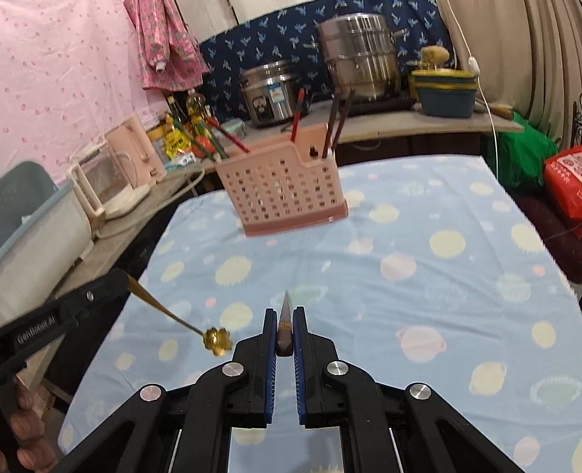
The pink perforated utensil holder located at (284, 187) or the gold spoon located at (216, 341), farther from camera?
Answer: the pink perforated utensil holder
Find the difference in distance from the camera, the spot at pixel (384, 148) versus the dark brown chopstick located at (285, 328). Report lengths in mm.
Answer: 674 millimetres
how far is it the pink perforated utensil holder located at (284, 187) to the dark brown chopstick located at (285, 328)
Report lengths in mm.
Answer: 315 millimetres
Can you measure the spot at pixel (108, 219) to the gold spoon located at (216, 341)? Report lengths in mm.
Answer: 667 millimetres
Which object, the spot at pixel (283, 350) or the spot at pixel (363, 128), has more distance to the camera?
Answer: the spot at pixel (363, 128)
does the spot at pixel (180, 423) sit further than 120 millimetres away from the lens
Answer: no
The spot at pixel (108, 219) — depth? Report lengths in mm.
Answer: 667 millimetres
